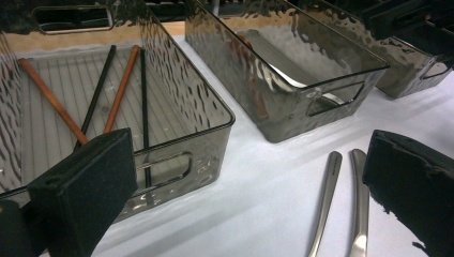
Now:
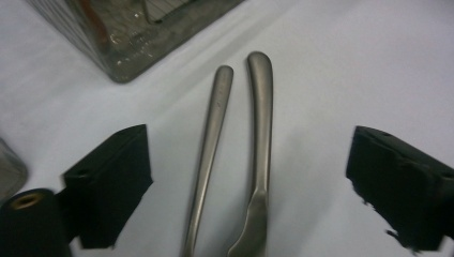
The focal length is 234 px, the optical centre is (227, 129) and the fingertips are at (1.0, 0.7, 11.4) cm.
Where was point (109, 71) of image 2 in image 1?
[265, 133]
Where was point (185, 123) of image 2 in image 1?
[309, 178]
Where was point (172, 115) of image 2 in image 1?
[301, 171]
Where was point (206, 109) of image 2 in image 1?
[323, 174]
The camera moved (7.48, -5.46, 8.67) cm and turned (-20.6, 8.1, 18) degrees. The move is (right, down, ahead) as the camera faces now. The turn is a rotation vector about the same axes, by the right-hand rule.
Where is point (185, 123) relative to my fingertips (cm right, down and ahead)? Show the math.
In image 1: (309, 178)
Lens distortion: small
With the camera's turn undone = (309, 178) rotated by (20.6, -8.1, -18) degrees = (272, 72)
Shift in x = 272 - 185 = 87 px
Pixels from centre = 272 - 227 = 45 px
Depth = (focal length × move right - pixels from centre × move ahead) / shift = (234 × 7.48 - 45 × 8.67) / 87 = (1750.32 - 390.15) / 87 = 1360.17 / 87 = 15.6 cm
Right of the camera = (x - centre x) × depth / focal length = (185 - 227) × 15.6 / 234 = -2.8 cm
Down from the camera = (y - centre y) × depth / focal length = (123 - 129) × 15.6 / 234 = -0.4 cm
Offset = (right, down, depth) - fingertips = (-2.8, -0.4, 15.6) - (1.0, 0.7, 11.4) = (-3.8, -1.1, 4.2) cm
Between the fingers? no
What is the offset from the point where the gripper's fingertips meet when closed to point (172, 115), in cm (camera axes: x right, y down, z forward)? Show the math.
In image 1: (301, 171)
Lens distortion: small
With the camera's turn undone = (301, 171) rotated by (20.6, -8.1, -18) degrees = (263, 68)
Shift in x = 263 - 172 = 91 px
Pixels from centre = 263 - 227 = 36 px
Depth = (focal length × move right - pixels from centre × move ahead) / shift = (234 × 7.48 - 36 × 8.67) / 91 = (1750.32 - 312.12) / 91 = 1438.2 / 91 = 15.8 cm
Right of the camera = (x - centre x) × depth / focal length = (172 - 227) × 15.8 / 234 = -3.7 cm
Down from the camera = (y - centre y) × depth / focal length = (115 - 129) × 15.8 / 234 = -0.9 cm
Offset = (right, down, depth) - fingertips = (-3.7, -0.9, 15.8) - (1.0, 0.7, 11.4) = (-4.7, -1.6, 4.4) cm
Between the fingers? no
